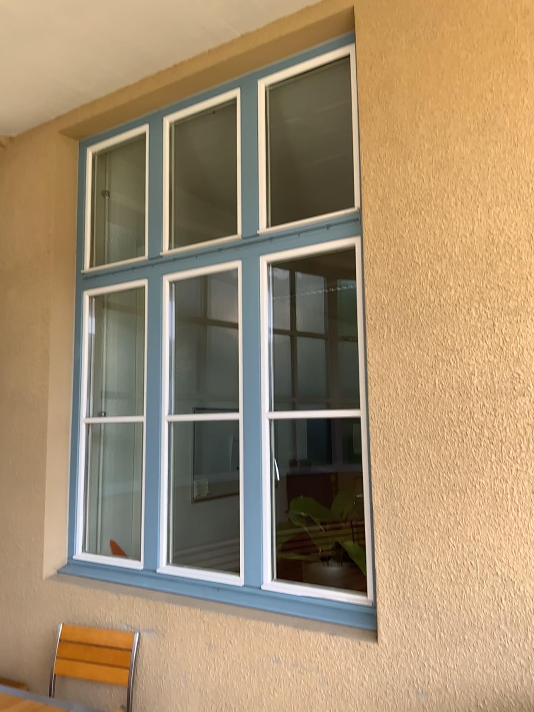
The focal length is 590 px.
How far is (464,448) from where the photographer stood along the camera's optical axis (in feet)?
6.74

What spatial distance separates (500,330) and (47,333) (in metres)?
2.51

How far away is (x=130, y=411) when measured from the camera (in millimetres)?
3803

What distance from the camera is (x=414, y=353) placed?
219cm

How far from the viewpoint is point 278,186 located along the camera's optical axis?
14.4 feet

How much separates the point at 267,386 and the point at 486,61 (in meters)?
1.57

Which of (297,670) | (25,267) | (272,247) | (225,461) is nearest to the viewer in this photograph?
(297,670)

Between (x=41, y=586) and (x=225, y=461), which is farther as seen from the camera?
(x=225, y=461)

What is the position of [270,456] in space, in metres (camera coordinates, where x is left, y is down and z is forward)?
(-0.02, 0.50, 2.73)

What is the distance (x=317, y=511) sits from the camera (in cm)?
266

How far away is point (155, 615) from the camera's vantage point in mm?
2738

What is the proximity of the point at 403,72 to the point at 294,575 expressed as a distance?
7.10 ft

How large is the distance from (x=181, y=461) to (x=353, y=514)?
2198mm

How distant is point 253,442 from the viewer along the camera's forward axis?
271 centimetres

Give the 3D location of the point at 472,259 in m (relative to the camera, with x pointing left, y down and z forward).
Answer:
(-0.73, -0.32, 2.10)

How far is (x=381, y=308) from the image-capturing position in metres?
2.30

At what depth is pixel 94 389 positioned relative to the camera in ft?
12.1

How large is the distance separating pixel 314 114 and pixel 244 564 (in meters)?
2.45

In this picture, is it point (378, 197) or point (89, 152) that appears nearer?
point (378, 197)

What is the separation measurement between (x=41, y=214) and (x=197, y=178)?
1213mm

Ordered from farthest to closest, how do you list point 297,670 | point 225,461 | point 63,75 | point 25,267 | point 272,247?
1. point 225,461
2. point 25,267
3. point 63,75
4. point 272,247
5. point 297,670

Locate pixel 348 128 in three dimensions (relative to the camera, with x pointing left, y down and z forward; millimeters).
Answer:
(-482, -1300, 3506)

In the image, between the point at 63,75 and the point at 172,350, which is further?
the point at 172,350
